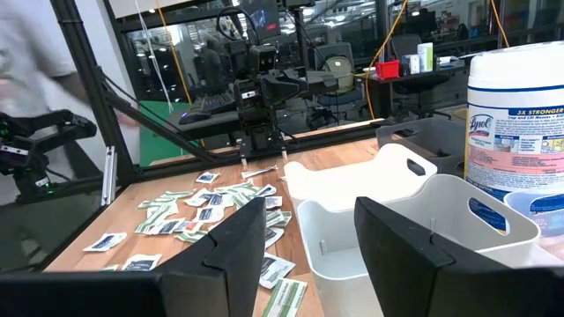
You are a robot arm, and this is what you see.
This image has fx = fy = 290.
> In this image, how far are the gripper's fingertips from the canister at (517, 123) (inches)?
~11.2 inches
